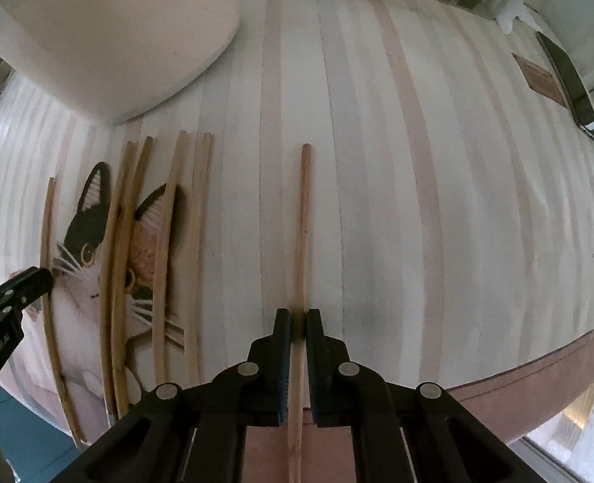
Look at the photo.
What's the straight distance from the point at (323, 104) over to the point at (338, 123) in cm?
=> about 1.7 cm
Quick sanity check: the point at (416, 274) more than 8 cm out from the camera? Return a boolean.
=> true
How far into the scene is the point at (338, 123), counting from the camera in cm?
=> about 14.8 cm
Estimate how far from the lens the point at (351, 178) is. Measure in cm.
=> about 14.4 cm
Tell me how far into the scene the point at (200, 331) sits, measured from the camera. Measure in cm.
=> about 14.1 cm
